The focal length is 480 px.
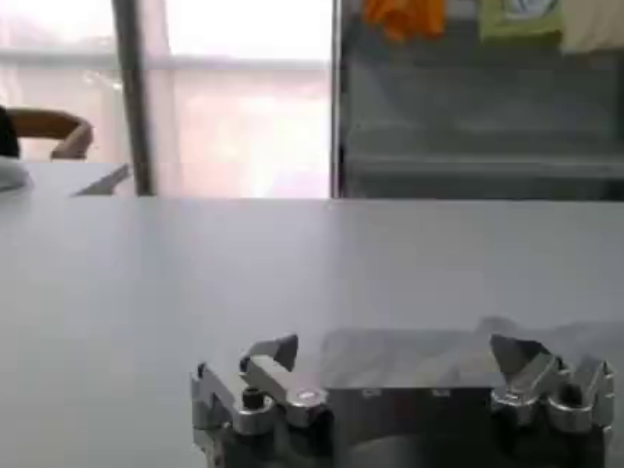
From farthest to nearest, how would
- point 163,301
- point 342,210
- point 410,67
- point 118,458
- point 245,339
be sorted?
point 410,67 → point 342,210 → point 163,301 → point 245,339 → point 118,458

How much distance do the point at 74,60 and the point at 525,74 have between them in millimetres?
1504

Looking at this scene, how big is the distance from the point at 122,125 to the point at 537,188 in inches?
57.36

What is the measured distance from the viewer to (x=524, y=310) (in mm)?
357

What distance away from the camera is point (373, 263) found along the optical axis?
440 millimetres

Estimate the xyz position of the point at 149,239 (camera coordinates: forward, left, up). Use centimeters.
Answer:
(49.8, 16.0, -0.5)

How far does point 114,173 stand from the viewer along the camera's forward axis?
0.765 metres

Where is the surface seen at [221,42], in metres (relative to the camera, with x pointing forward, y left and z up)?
(1.650, 0.299, 0.645)

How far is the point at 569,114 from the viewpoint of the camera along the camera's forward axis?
1.448 meters

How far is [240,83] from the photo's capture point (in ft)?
5.532

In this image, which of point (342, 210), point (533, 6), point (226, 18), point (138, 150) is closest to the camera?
point (342, 210)

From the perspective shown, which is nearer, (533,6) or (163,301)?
(163,301)

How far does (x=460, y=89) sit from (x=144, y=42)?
1.064 metres

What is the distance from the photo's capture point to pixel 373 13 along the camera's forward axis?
3.421 ft

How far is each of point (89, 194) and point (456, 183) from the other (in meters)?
1.131

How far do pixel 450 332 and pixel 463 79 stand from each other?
1284 millimetres

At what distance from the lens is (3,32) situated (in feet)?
5.623

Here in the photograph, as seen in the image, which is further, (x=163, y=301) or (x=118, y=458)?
(x=163, y=301)

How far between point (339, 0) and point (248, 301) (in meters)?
0.788

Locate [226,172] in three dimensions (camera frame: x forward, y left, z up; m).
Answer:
(1.802, 0.307, 0.227)

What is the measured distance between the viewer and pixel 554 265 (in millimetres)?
433

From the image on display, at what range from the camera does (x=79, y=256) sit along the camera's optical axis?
1.513 ft

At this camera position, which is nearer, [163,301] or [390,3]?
[163,301]
